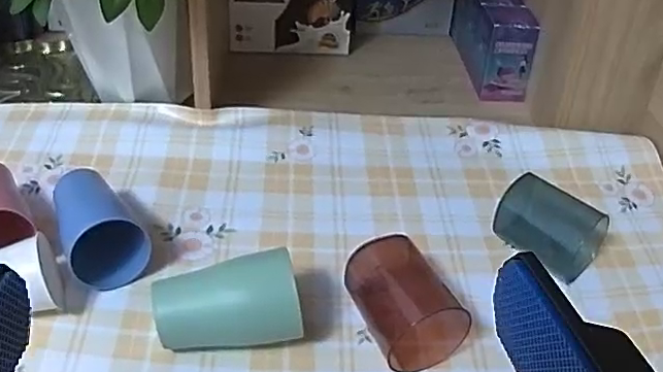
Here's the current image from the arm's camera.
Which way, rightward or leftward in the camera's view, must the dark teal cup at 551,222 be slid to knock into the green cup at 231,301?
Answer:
leftward
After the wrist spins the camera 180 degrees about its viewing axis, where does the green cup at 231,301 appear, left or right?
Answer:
right
